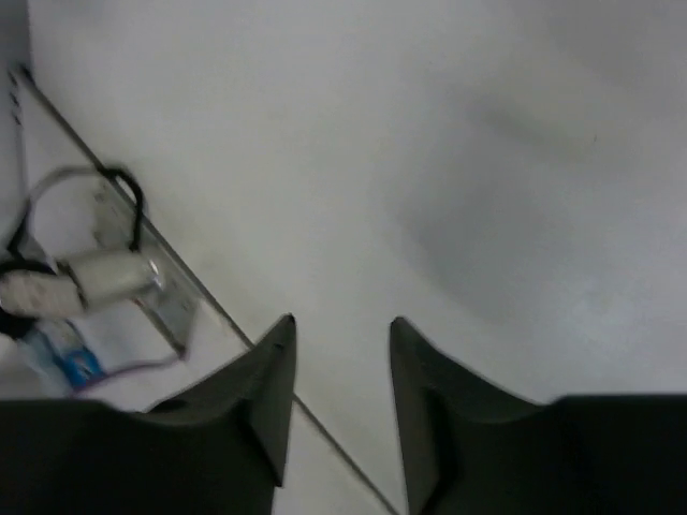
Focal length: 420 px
Tell me the distance between the camera and pixel (x=661, y=226). (in cm) 17.6 cm
So is pixel (x=406, y=148) further from the camera than 40 cm, would you say? Yes or no? no
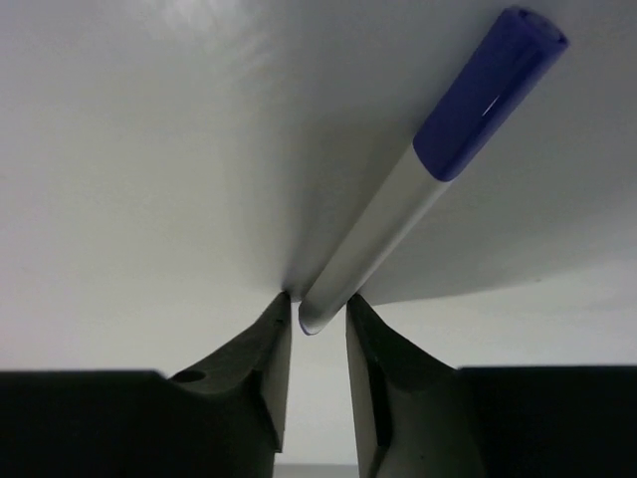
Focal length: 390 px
Tell me the distance between the camera and pixel (x=491, y=115). (in cm) 7.3 cm
So is pixel (x=19, y=87) further from the camera than 4 cm, would you say? Yes or no? yes
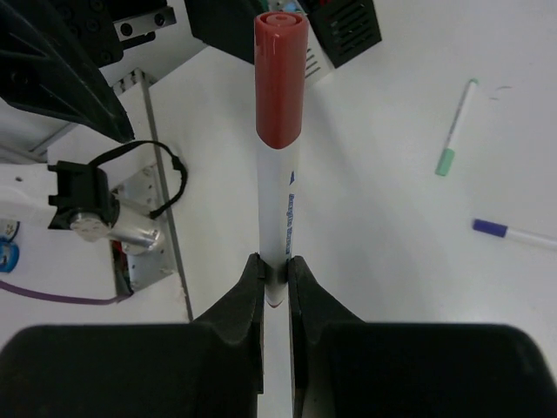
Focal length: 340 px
Tell me the distance between the camera and pixel (x=359, y=312). (in cm) 39.1 cm
So is pixel (x=318, y=24) further from the camera than 20 cm, would you say? Yes or no? yes
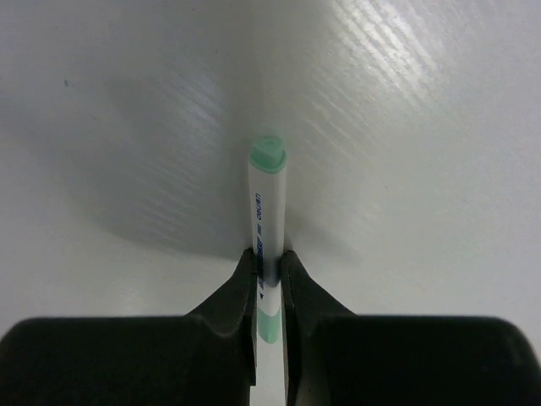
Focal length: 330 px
Tell me the distance between the camera and pixel (x=284, y=110). (in cm) 10.4 cm
So is pixel (x=45, y=189) further from the camera than 9 cm, would you say? Yes or no? yes
